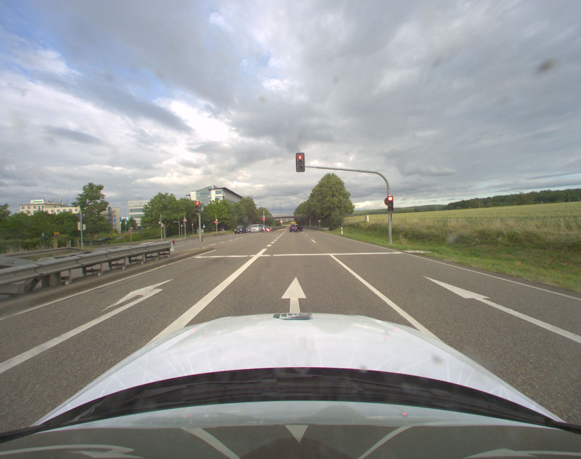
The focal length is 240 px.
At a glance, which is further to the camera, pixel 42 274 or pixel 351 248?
pixel 351 248

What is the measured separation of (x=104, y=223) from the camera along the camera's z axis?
157 feet

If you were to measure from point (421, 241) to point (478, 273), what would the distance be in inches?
469

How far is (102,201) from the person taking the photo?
52.8 m

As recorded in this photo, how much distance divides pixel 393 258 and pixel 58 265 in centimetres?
1098

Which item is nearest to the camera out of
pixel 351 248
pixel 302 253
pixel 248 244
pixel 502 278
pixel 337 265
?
pixel 502 278

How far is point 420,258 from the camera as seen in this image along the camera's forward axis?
994 centimetres

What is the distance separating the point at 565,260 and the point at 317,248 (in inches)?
402

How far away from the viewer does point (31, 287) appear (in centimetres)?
537

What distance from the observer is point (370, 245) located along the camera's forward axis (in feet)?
53.0

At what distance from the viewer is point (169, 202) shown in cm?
5601

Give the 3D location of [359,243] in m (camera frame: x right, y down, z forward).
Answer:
(5.13, 1.03, 17.68)

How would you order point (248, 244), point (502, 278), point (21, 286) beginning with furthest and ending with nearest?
point (248, 244) → point (502, 278) → point (21, 286)

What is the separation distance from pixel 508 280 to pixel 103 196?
65.7 meters

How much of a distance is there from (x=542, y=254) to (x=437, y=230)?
8.07 meters

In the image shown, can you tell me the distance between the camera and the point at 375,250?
13.0 m

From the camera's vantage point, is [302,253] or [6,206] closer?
[302,253]

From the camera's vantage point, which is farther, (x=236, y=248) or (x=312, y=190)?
(x=312, y=190)

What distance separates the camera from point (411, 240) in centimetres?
1901

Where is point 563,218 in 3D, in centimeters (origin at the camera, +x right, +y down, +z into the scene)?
(1643, -63, 1435)

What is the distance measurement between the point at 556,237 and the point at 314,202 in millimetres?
46931

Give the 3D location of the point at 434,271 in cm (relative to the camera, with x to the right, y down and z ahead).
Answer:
(436, 126, 726)

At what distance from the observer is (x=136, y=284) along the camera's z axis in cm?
652
